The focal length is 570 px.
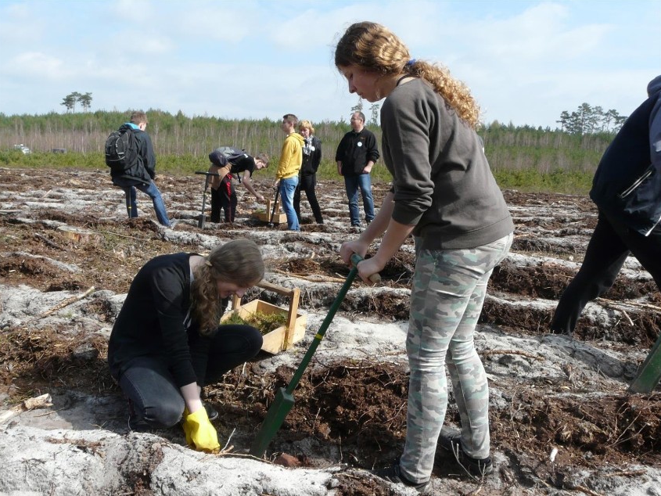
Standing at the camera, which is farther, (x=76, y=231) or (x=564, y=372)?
(x=76, y=231)

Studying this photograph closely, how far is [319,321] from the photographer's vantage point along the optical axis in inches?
181

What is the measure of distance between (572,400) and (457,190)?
1.79m

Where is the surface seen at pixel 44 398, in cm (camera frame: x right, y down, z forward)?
(-168, 88, 333)

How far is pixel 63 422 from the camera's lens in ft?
10.5

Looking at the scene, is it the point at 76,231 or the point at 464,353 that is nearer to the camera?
the point at 464,353

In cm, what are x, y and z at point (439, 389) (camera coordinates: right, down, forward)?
(45, 58, 234)

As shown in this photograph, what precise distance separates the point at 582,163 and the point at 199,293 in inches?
1028

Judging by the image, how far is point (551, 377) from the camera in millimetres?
3772

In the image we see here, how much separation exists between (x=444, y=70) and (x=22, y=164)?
2357cm

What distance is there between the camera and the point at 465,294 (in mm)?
2257

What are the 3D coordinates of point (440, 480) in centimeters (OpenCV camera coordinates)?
(53, 112, 272)

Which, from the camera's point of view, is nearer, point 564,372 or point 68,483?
point 68,483

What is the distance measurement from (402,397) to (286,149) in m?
5.70

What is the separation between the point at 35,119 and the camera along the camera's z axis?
3943 centimetres

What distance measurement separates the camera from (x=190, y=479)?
231 cm

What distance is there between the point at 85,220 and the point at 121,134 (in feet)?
4.27

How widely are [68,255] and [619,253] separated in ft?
17.5

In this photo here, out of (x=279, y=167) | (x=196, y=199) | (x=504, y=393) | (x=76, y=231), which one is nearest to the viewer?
(x=504, y=393)

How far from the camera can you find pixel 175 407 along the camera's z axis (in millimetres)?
2855

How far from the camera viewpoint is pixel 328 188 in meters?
17.7

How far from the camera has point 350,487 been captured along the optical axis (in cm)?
234

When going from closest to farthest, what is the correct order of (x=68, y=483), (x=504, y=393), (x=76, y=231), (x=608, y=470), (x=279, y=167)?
(x=68, y=483) → (x=608, y=470) → (x=504, y=393) → (x=76, y=231) → (x=279, y=167)
